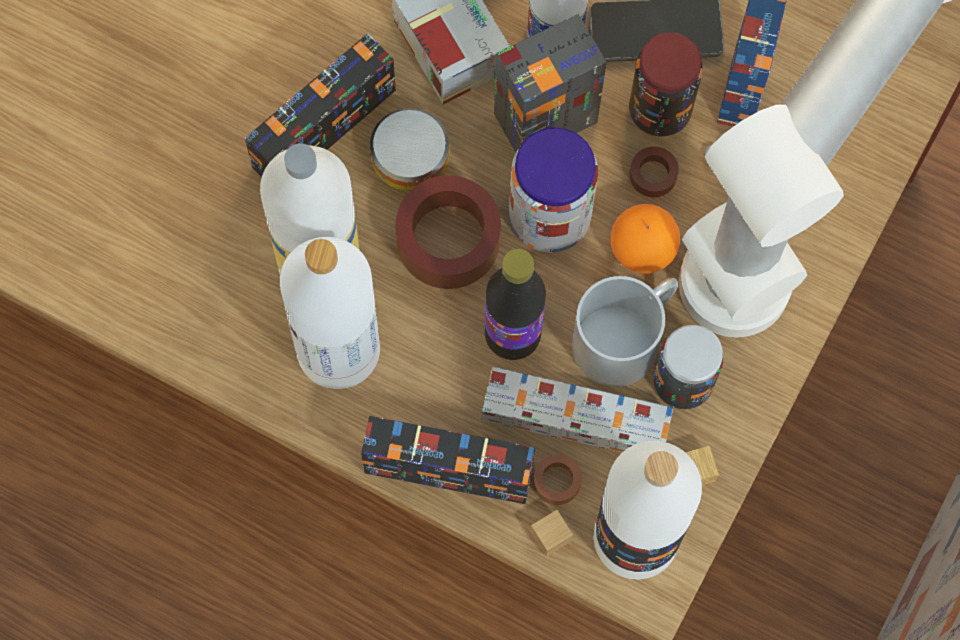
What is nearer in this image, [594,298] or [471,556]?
[594,298]

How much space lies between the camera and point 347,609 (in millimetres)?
3013

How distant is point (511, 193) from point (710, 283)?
0.226 m

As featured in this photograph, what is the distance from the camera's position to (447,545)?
9.973 feet

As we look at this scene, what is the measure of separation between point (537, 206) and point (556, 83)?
0.416 ft

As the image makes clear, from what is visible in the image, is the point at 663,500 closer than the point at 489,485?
Yes

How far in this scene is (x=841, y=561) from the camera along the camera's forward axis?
3038mm

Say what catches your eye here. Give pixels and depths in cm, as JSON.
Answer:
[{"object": "phone", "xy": [650, 19], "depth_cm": 250.2}, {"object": "box", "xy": [751, 60], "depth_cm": 231.9}]

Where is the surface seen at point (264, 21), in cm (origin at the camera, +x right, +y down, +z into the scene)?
(-23.8, -32.9, 250.7)

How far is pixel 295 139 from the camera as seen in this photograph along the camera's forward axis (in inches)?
93.35

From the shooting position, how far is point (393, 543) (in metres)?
3.040

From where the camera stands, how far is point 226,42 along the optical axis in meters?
2.499

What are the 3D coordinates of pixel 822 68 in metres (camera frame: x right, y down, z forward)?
(0.320, -0.235, 2.120)

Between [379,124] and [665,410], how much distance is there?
0.436m

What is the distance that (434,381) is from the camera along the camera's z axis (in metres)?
2.387

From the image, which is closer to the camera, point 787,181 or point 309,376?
point 787,181

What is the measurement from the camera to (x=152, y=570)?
302.7 centimetres

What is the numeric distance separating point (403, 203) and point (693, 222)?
0.314 meters
